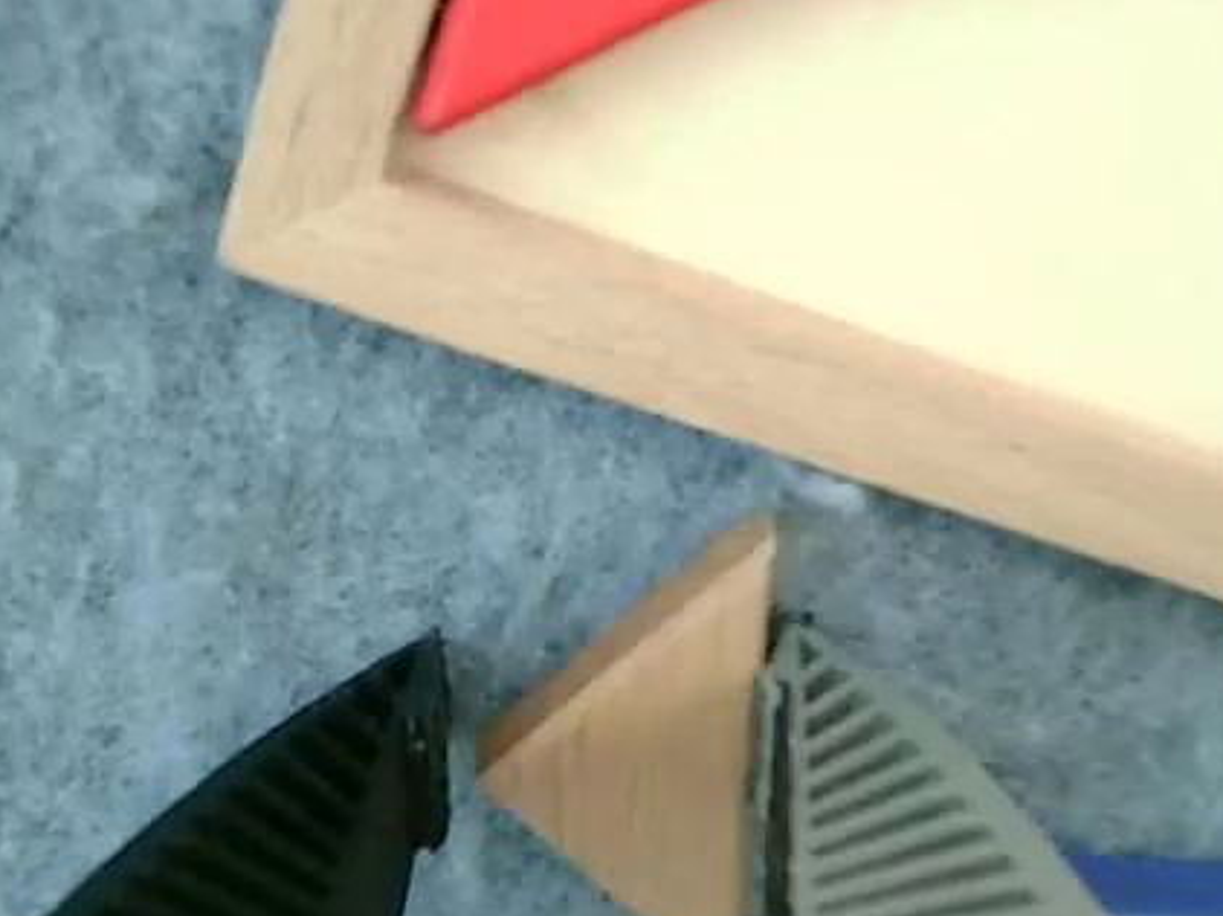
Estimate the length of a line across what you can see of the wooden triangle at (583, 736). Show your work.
True size ≈ 2.3 cm
Edge pixels: (492, 727), (751, 753)
Apparent size = √((751 - 492)² + (753 - 727)²) = 260 px
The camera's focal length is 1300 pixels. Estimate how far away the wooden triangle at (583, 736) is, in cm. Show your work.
Depth = focal length · true size / apparent size = 1300 · 2.3 / 260 = 11.5 cm
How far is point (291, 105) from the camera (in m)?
0.09
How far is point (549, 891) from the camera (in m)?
0.13
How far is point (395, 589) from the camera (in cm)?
11.5
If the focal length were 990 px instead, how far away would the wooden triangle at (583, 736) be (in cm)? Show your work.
Depth = focal length · true size / apparent size = 990 · 2.3 / 260 = 8.8 cm
